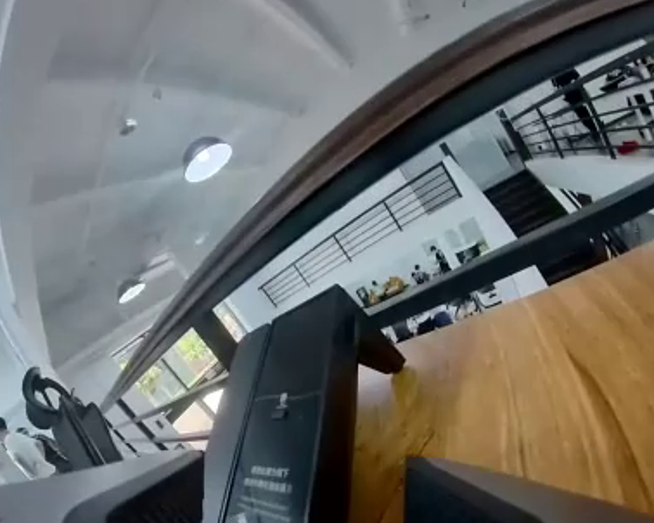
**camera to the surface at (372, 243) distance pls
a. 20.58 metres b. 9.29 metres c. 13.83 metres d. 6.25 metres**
d.

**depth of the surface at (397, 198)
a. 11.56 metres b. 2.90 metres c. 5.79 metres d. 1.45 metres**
c.

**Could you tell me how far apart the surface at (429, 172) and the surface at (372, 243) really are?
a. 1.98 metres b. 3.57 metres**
a.

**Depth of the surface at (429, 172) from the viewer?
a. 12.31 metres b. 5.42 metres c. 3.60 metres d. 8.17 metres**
b.

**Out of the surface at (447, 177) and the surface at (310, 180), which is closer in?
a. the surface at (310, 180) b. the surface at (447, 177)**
a.

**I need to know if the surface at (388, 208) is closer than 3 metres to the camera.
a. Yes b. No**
b.

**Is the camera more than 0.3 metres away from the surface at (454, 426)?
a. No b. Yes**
a.

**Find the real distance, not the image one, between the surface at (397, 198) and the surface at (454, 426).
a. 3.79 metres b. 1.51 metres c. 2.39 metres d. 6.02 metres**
d.

